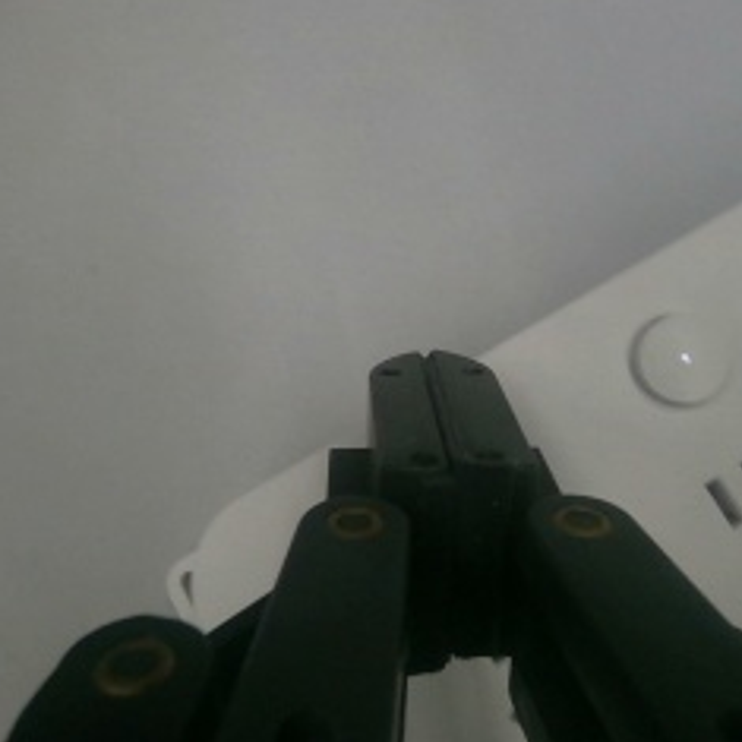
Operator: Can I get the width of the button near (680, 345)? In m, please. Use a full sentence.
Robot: The span of the button near (680, 345) from edge to edge is 0.015 m.
